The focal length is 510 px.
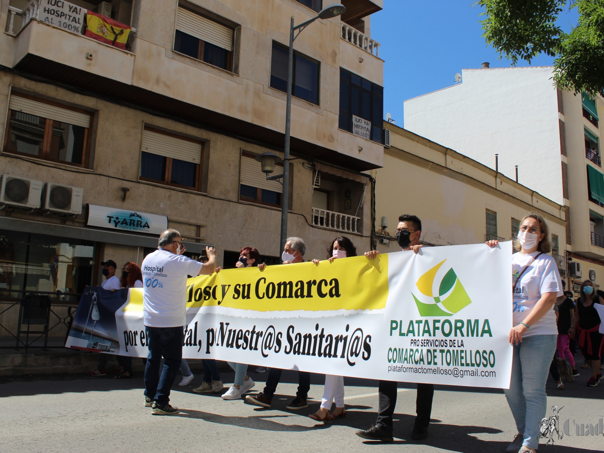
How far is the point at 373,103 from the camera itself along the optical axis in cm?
2081

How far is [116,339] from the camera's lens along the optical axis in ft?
26.1

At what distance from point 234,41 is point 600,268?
37.2m

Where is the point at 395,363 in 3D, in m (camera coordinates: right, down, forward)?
(0.81, 1.19, 4.40)

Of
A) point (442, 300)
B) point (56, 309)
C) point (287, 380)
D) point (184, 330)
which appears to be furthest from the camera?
point (56, 309)

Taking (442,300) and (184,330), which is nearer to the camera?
(442,300)

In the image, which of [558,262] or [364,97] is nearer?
[364,97]

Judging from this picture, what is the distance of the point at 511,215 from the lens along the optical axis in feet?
103

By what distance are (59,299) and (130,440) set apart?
31.1 feet

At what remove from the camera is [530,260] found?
13.6 ft

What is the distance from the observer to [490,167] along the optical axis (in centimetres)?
3509

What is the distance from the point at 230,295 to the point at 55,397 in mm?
2521

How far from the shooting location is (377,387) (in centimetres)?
783

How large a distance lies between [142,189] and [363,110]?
32.6ft

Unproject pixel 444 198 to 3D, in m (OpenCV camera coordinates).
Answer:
(7.23, -1.44, 25.69)

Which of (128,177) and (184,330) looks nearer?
(184,330)

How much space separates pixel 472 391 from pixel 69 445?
5.77m

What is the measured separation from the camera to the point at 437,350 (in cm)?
419

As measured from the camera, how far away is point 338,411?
5.26 meters

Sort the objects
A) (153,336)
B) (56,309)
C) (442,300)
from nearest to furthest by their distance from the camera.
(442,300), (153,336), (56,309)

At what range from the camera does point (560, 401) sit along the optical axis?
706 cm

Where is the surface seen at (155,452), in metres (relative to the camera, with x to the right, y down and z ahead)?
(-1.13, 1.75, 3.97)

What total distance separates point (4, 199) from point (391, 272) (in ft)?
33.6
